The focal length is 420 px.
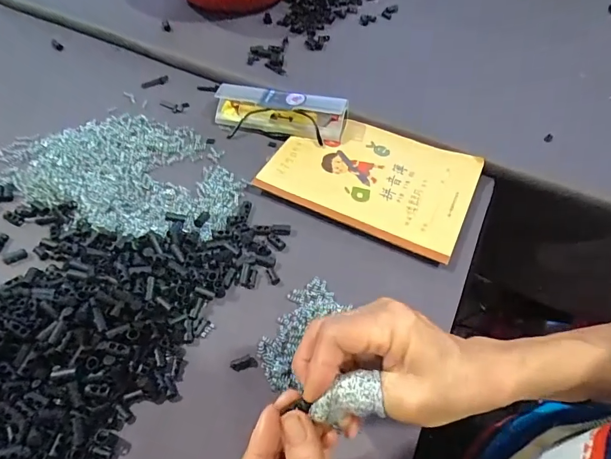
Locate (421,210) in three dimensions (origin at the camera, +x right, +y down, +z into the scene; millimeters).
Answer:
(116, -19, 422)

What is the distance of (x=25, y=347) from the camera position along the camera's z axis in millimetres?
323

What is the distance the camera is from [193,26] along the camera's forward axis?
626mm

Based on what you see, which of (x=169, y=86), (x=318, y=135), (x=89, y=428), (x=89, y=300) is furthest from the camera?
(x=169, y=86)

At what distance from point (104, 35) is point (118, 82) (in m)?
0.107

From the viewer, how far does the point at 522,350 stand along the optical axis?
261 mm

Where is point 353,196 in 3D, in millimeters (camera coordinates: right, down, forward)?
(49, -34, 432)

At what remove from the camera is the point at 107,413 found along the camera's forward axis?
1.001 ft

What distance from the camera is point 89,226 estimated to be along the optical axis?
400mm

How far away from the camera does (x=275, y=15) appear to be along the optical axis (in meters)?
0.651

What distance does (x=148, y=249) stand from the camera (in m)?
0.367

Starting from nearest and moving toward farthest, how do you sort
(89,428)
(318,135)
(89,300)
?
(89,428) < (89,300) < (318,135)

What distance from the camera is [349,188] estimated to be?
43.7 cm

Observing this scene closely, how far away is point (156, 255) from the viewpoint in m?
0.364

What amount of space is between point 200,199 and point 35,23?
448mm

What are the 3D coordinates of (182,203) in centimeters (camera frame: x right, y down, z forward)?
(-12.6, -2.7, 43.0)

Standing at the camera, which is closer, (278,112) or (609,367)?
(609,367)

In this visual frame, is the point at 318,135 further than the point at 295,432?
Yes

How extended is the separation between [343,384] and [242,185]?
0.871ft

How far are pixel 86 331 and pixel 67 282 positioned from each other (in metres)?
0.058

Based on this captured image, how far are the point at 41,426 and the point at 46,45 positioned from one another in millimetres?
545

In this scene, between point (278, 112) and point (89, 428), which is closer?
point (89, 428)

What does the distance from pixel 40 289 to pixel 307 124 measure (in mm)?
313
